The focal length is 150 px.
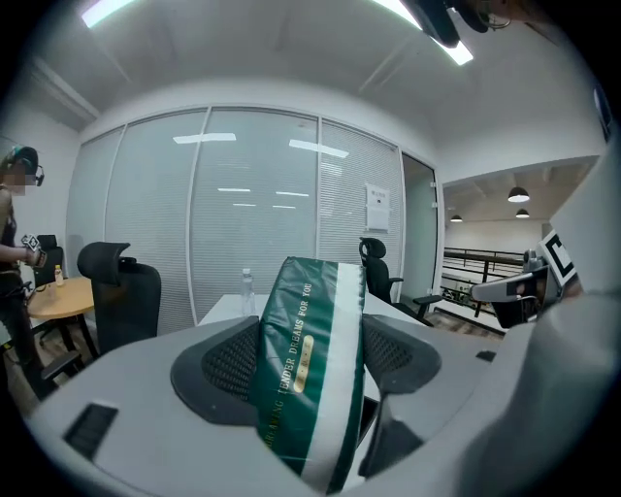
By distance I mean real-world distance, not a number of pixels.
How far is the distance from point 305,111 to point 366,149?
0.771m

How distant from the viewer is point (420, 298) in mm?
889

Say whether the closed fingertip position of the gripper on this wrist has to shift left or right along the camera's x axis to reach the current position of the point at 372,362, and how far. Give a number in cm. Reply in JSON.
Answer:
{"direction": "right", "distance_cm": 3.1}

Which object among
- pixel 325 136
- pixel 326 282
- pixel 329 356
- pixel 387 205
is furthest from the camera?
pixel 387 205

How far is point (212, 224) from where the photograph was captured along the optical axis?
3.419 feet

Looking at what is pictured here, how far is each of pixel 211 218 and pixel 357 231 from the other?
4.318 feet

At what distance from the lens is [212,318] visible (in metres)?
0.564

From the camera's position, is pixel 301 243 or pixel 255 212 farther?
pixel 301 243

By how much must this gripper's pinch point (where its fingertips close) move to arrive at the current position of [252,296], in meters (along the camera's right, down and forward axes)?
(-0.266, 0.174, 0.518)

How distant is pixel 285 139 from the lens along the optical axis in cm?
115.7

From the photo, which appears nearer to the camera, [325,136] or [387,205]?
[325,136]

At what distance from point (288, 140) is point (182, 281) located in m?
1.552

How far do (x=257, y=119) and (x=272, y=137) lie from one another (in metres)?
0.251

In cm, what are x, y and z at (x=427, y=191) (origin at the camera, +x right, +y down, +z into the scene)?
(190.5, -89.5, 190.6)

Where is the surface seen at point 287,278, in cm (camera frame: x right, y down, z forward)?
(-1.6, 2.3, 10.6)

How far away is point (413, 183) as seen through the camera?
1.873 m

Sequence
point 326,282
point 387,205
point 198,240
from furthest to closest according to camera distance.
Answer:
point 387,205, point 198,240, point 326,282

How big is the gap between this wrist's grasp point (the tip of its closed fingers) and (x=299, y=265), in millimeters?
42

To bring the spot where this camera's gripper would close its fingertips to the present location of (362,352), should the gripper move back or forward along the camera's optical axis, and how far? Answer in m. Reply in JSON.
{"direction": "back", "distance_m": 0.034}

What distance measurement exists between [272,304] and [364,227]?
1.467 m

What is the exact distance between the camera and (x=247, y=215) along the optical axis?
1.119 meters

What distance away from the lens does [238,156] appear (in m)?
1.059

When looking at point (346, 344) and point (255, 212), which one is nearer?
point (346, 344)

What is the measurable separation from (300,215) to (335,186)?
0.446 metres

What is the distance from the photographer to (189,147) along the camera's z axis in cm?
92.5

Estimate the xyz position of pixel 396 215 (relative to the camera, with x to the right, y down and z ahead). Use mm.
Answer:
(1016, -363, 1546)

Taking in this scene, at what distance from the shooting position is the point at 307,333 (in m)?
0.083
